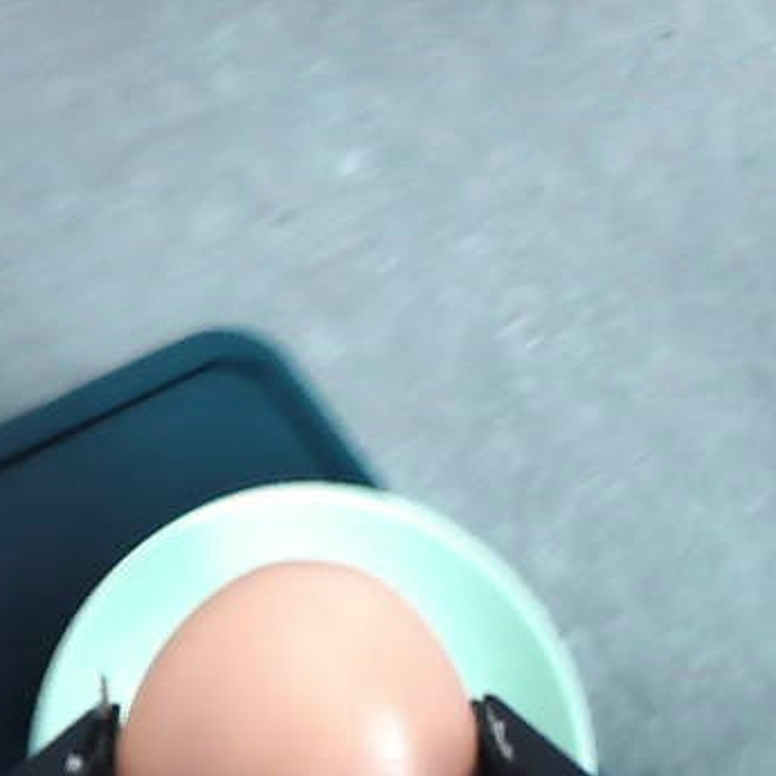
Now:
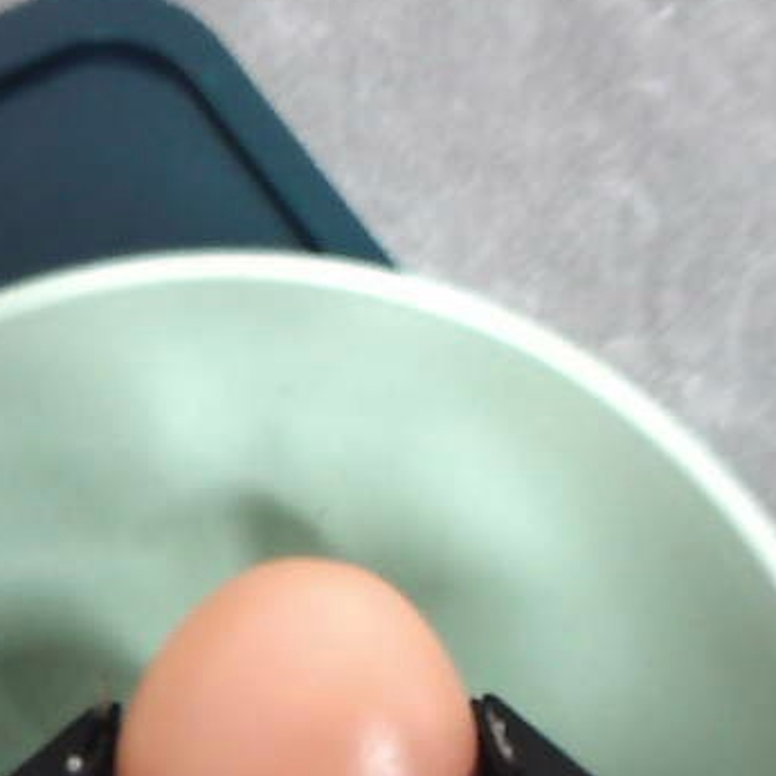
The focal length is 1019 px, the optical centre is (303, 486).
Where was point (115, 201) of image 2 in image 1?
[228, 446]
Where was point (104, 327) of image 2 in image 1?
[250, 524]
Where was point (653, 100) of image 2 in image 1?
[523, 392]
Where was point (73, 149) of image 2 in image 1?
[206, 417]
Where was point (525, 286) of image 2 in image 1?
[449, 496]
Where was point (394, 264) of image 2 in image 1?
[375, 485]
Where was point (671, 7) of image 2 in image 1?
[537, 339]
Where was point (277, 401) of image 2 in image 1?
[321, 558]
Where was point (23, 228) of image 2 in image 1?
[180, 460]
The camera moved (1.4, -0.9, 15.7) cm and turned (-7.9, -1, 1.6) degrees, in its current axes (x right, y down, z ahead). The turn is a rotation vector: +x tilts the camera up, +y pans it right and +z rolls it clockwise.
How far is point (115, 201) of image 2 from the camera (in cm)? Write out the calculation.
Match in image 1: (228, 446)
Lens distortion: small
With the camera's turn undone = (228, 446) rotated by (7.9, 1, -1.6) degrees = (242, 306)
Parallax in x = 242 - 115 = 127 px
Pixels from centre = 242 - 303 = -61 px
Depth = (focal length * move right - pixels from centre * move ahead) / parallax = (1019 * 1.4 - (-61) * 15.7) / 127 = (1426.6 - (-957.7)) / 127 = 2384.3 / 127 = 18.8 cm
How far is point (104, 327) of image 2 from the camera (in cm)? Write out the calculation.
Match in image 1: (250, 524)
Lens distortion: small
With the camera's turn undone = (250, 524) rotated by (7.9, 1, -1.6) degrees = (267, 384)
Parallax in x = 267 - 104 = 163 px
Pixels from centre = 267 - 303 = -36 px
Depth = (focal length * move right - pixels from centre * move ahead) / parallax = (1019 * 1.4 - (-36) * 15.7) / 163 = (1426.6 - (-565.2)) / 163 = 1991.8 / 163 = 12.2 cm
